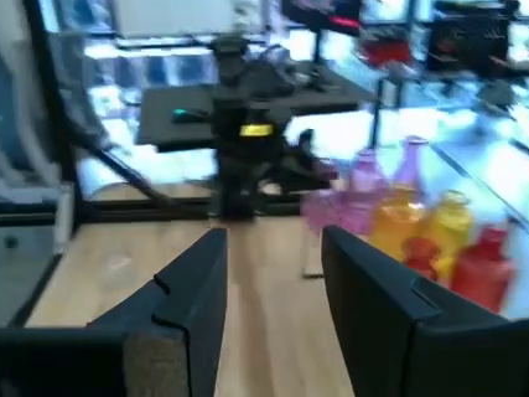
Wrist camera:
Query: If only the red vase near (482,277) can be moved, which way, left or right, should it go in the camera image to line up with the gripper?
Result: left
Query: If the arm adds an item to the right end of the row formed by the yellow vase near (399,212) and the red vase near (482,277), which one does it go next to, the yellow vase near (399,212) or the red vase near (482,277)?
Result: the red vase
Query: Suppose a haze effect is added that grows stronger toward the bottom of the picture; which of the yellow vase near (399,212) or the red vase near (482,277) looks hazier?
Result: the red vase
